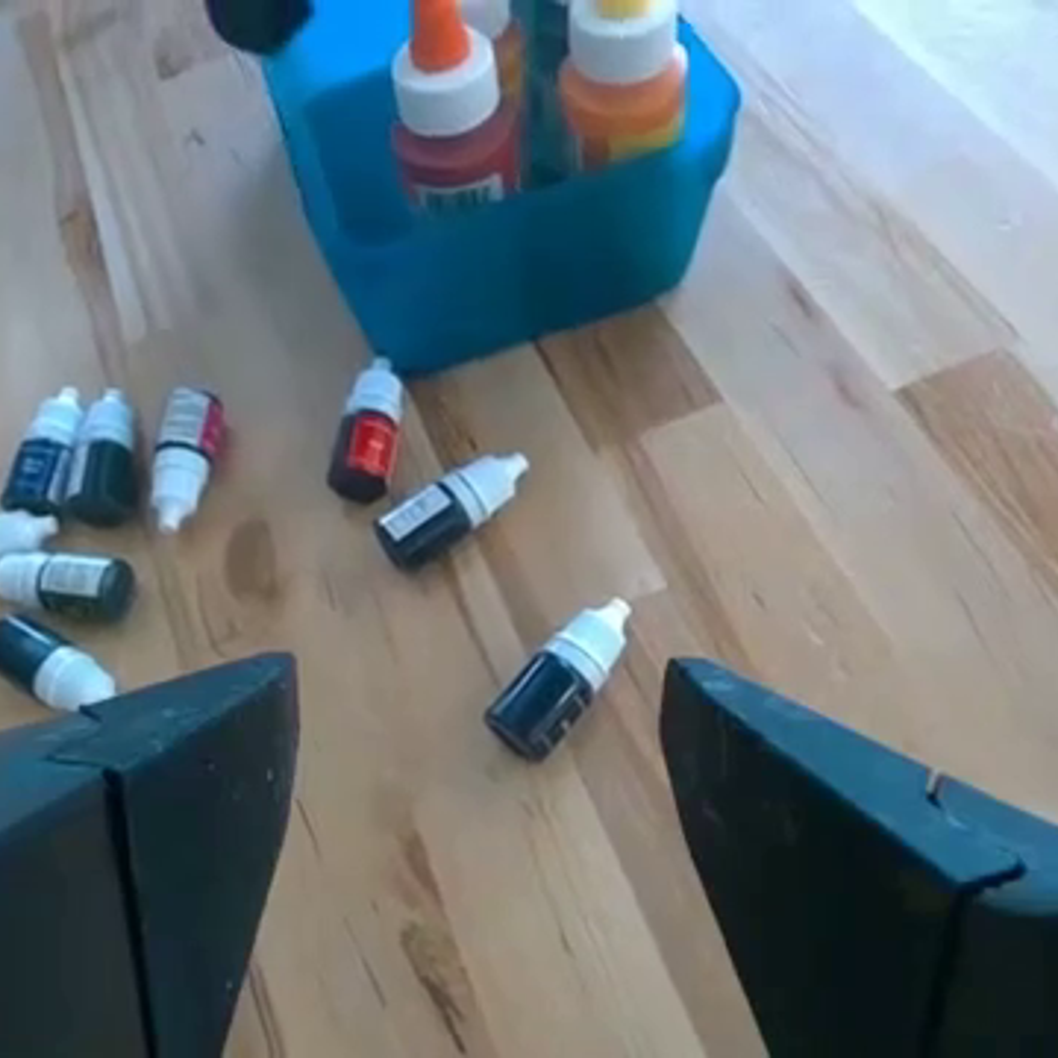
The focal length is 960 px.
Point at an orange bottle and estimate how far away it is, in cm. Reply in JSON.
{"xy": [624, 72], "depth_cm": 25.1}
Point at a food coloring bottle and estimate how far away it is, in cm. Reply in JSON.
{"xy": [374, 401], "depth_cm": 29.7}
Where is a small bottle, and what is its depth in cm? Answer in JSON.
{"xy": [454, 504], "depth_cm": 27.3}
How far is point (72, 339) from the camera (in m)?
0.358
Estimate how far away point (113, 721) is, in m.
0.077
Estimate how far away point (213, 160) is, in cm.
39.7
